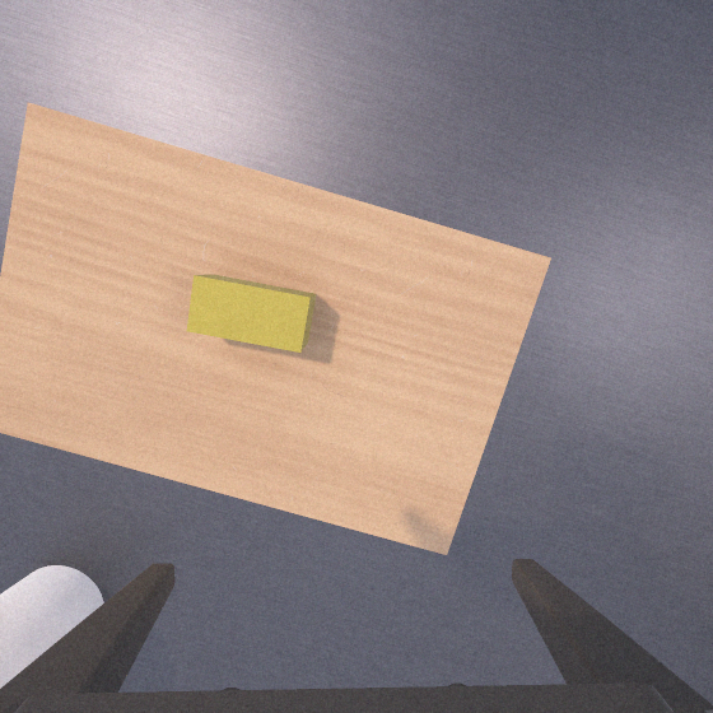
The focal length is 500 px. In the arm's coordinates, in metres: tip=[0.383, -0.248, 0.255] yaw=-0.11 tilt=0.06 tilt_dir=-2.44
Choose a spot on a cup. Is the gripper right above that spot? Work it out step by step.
Cup: pixel (42, 614)
Where the gripper would land: (356, 393)
Error right in the picture ≈ -0.186 m
Error up in the picture ≈ -0.126 m
Picture right, in the arm's axes = (cos(yaw), sin(yaw)) = (cos(-0.11), sin(-0.11)) = (0.994, -0.110)
Picture up, in the arm's axes = (-sin(yaw), cos(yaw)) = (0.110, 0.994)
Move = error right · picture right + error up · picture up = -0.186 · (0.994, -0.110) + (-0.126) · (0.110, 0.994) = (-0.199, -0.105) m
Goal = tip + move = (0.383, -0.248) + (-0.199, -0.105) = (0.184, -0.353) m
Distance to move = √((-0.199)² + (-0.105)²) = 0.225 m
Lined up (within 0.02 m)? 0.225 ≥ 0.02, so no
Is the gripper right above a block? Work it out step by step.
Block: pixel (251, 312)
Where the gripper would land: (356, 393)
Error right in the picture ≈ -0.057 m
Error up in the picture ≈ 0.055 m
Picture right, in the arm's axes = (cos(yaw), sin(yaw)) = (cos(-0.11), sin(-0.11)) = (0.994, -0.110)
Picture up, in the arm's axes = (-sin(yaw), cos(yaw)) = (0.110, 0.994)
Move = error right · picture right + error up · picture up = -0.057 · (0.994, -0.110) + 0.055 · (0.110, 0.994) = (-0.051, 0.061) m
Goal = tip + move = (0.383, -0.248) + (-0.051, 0.061) = (0.332, -0.187) m
Distance to move = √((-0.051)² + 0.061²) = 0.080 m
Lined up (within 0.02 m)? 0.080 ≥ 0.02, so no
